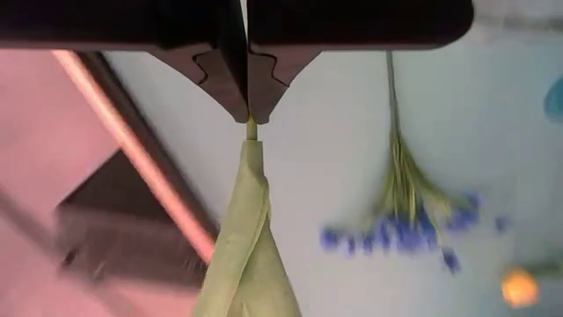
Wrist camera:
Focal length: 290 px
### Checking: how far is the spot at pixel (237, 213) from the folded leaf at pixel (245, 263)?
The distance is about 0.7 inches.

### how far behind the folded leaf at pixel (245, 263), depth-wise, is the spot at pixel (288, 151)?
Just about 9.2 inches.

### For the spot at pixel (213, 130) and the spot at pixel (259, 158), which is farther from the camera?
Probably the spot at pixel (213, 130).

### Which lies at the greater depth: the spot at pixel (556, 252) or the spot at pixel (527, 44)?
The spot at pixel (556, 252) is deeper.

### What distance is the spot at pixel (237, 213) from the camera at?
I'd estimate 4.2 inches.

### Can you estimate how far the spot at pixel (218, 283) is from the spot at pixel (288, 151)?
Around 9.5 inches.

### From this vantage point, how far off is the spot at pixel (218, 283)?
4.0 inches, roughly.

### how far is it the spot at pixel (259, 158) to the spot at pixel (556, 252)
Roughly 21.2 inches in a straight line.

